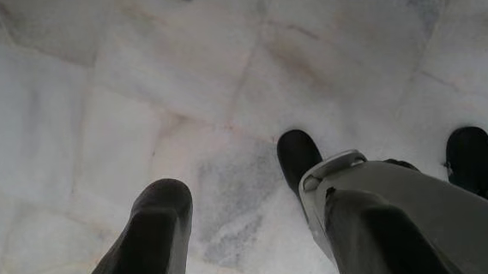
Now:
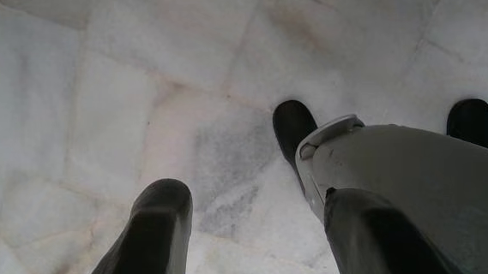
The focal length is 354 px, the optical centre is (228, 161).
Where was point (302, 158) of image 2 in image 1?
[305, 190]
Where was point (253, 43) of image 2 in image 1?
[254, 76]
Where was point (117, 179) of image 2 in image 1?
[122, 210]
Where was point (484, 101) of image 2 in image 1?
[481, 129]
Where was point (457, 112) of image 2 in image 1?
[455, 140]
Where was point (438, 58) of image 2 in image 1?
[434, 88]
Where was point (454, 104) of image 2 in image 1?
[452, 132]
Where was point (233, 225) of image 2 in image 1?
[238, 255]
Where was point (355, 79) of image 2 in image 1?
[354, 109]
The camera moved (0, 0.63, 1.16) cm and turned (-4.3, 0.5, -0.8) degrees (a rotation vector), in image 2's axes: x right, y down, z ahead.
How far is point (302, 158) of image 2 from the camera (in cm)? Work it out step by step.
Same point in image 1: (305, 190)
Lens distortion: small
With the camera's turn undone = (305, 190) rotated by (4.3, -0.5, 0.8) degrees = (301, 164)
Parallax in y = 164 - 158 = 6 px, too small to triangulate
Estimated depth ≈ 38.2 cm
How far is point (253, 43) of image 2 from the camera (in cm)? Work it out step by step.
Same point in image 1: (254, 76)
Lens distortion: small
With the camera's turn undone = (254, 76) rotated by (4.3, -0.5, 0.8) degrees = (253, 48)
Parallax in y = 48 - 43 = 5 px, too small to triangulate
Estimated depth ≈ 61.3 cm
